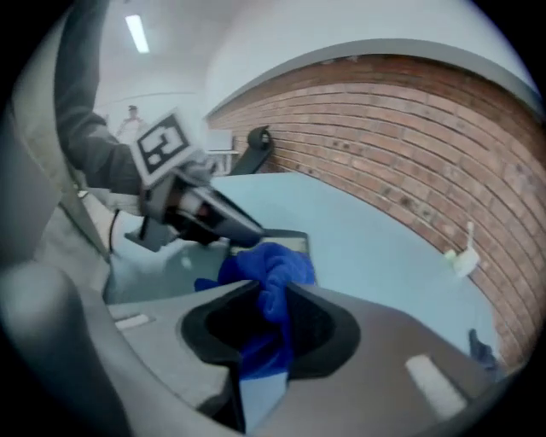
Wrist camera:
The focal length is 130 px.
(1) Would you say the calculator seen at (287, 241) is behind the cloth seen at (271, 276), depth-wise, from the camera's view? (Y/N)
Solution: Y
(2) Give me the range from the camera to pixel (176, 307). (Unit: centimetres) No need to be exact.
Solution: 5 centimetres
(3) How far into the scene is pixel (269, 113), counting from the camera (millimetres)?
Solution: 889 millimetres
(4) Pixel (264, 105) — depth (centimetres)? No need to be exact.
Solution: 91 centimetres
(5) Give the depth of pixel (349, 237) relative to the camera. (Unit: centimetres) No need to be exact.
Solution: 29 centimetres
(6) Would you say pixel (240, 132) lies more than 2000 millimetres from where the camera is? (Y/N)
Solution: N
